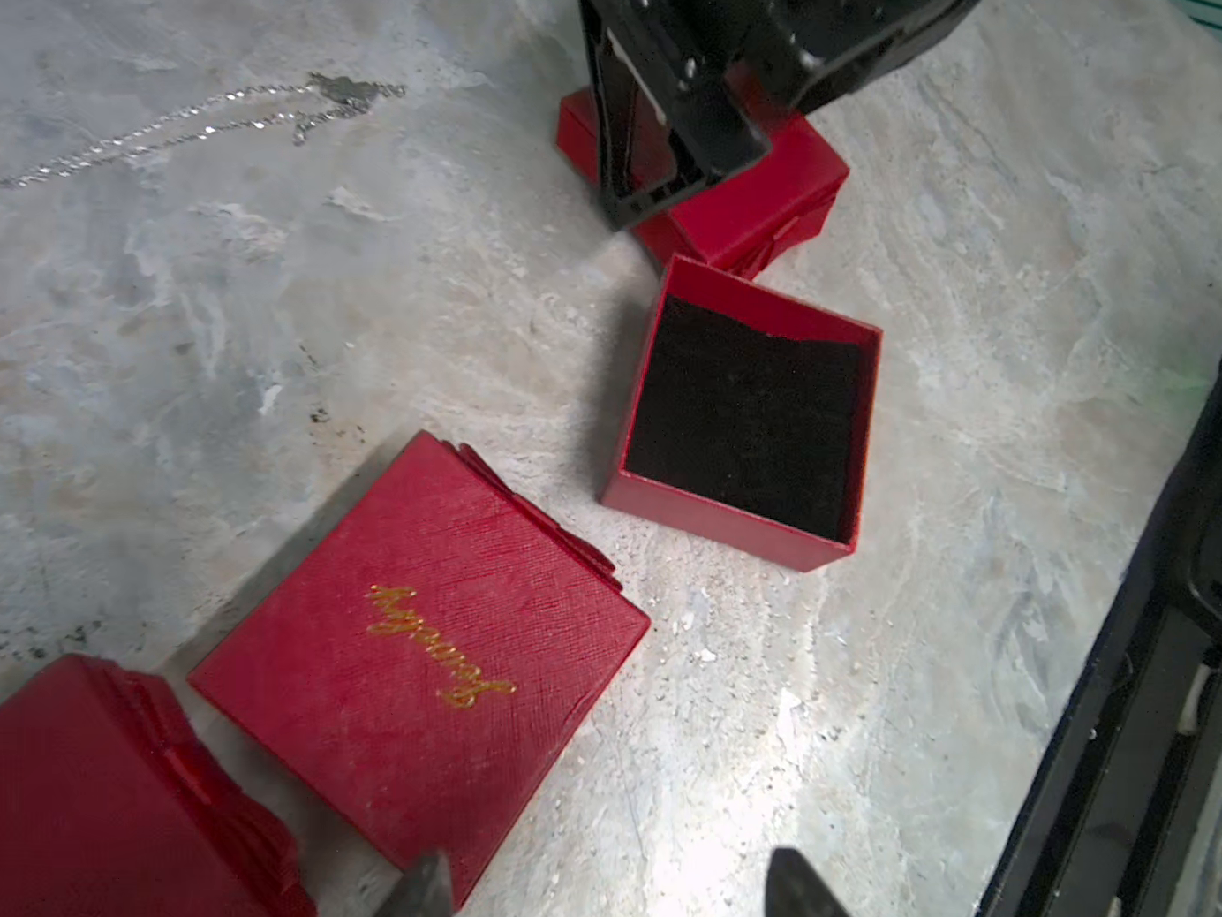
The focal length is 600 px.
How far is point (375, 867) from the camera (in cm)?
17.1
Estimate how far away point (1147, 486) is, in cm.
26.3
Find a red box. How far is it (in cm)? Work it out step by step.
Pixel: (426, 660)
Endpoints: (316, 547), (555, 760)
Span in pixels = sqrt((555 - 316)^2 + (760 - 547)^2) = 320 px
Physical span: about 8.1 cm
Depth = focal length * physical span / span in pixels = 600 * 8.1 / 320 = 15.2 cm
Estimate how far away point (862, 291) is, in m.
0.261
